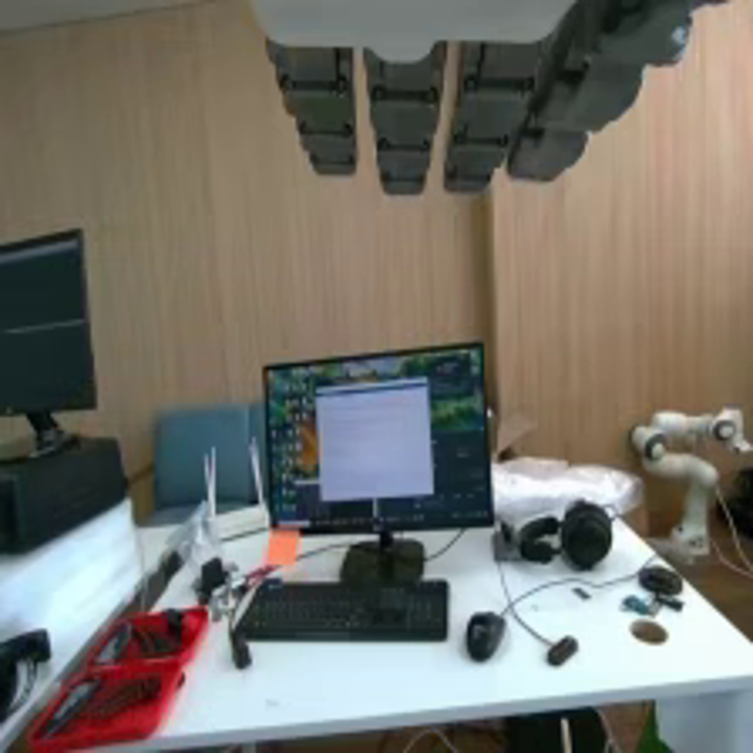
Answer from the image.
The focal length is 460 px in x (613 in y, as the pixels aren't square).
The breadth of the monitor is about 52.3cm.
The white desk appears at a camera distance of 77.6cm.
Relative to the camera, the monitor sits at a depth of 108.6cm.
